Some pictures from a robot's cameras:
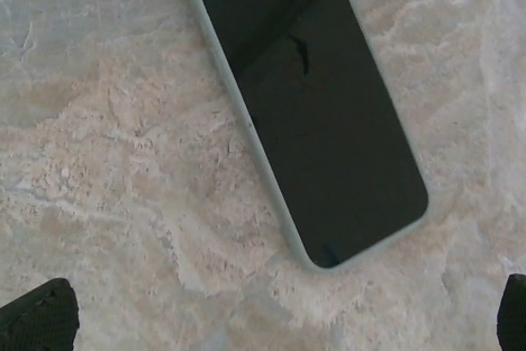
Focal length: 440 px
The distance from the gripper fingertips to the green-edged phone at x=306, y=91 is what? 11.3 cm.
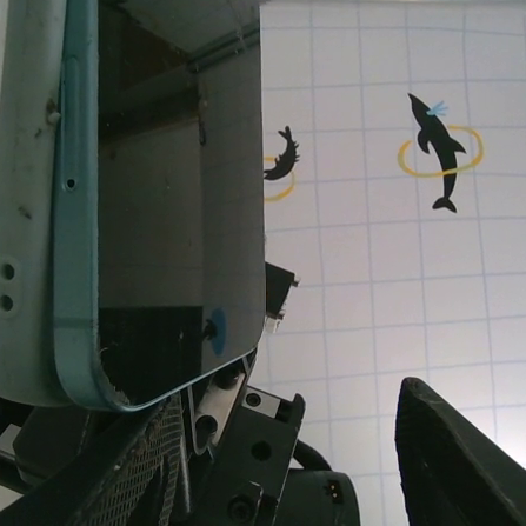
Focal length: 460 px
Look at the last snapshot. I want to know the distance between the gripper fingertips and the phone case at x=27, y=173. 6.5 cm.
